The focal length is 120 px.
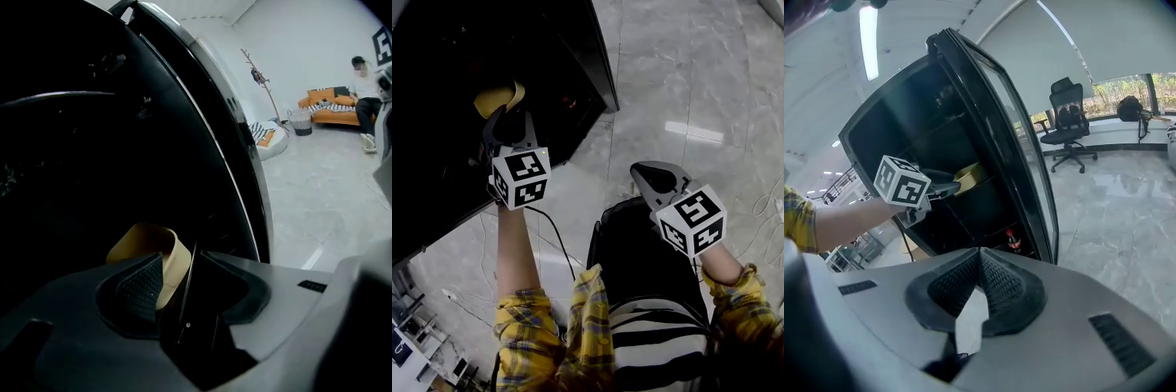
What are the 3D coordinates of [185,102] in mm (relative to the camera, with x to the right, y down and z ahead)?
(-10, -110, 114)

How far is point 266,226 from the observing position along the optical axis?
23.1 centimetres

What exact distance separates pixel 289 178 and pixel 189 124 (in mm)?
1363

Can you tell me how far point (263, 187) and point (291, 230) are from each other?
2.600ft

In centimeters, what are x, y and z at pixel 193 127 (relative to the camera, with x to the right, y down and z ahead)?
(-0.2, -8.5, 13.0)

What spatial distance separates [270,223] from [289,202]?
0.881m

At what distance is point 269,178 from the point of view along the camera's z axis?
4.015 feet

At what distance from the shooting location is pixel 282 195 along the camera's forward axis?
3.148 ft

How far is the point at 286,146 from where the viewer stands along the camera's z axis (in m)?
1.491

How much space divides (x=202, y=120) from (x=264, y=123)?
235.7 centimetres

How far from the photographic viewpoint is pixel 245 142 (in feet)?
0.491

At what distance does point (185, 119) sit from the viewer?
0.411 ft

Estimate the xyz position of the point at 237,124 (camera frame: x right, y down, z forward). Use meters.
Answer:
(0.058, -0.095, 0.139)

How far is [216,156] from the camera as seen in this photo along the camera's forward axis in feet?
0.498

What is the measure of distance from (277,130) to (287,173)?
96.0 cm

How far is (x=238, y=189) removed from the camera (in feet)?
0.616

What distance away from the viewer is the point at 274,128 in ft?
5.248
